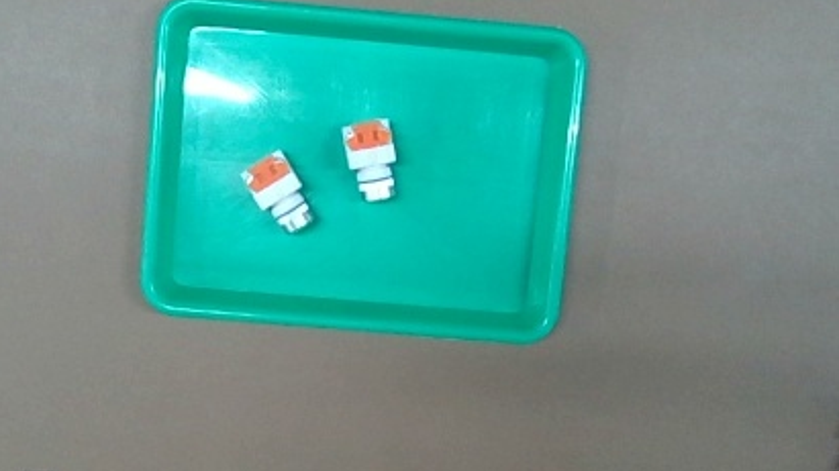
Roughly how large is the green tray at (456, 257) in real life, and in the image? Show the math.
Real span ≈ 33.8 cm
Edges: (151, 152), (572, 189)
Span in pixels = √((572 - 151)² + (189 - 152)²) = 423 px
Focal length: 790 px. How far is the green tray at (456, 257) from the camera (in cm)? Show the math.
Distance from the camera = focal length × real span / span in pixels = 790 × 33.8 / 423 = 63.1 cm
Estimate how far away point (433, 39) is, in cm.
63.3
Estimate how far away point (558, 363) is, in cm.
67.3
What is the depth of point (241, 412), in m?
0.670
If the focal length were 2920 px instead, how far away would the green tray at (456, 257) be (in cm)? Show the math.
Distance from the camera = focal length × real span / span in pixels = 2920 × 33.8 / 423 = 233.3 cm
